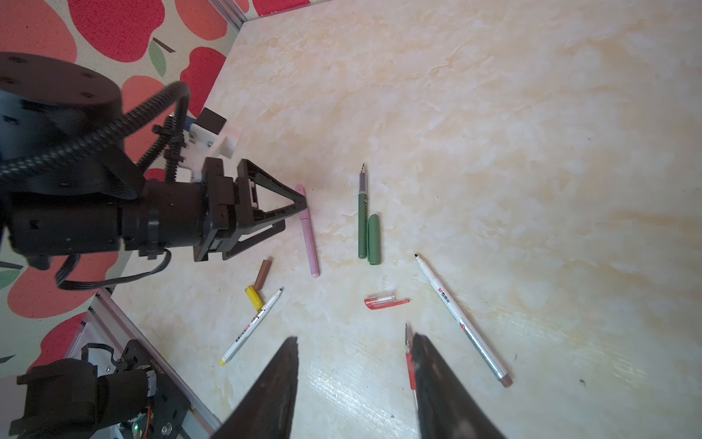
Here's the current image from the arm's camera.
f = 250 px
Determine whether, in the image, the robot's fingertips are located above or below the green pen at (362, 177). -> below
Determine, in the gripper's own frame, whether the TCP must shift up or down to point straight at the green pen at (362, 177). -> down
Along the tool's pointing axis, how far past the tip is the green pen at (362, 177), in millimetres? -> 257
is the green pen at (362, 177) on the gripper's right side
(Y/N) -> Y
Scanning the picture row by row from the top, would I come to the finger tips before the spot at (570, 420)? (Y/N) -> Y
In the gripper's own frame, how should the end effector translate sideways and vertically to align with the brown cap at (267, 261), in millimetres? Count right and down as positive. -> -127, 143
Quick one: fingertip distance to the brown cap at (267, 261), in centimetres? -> 30.1
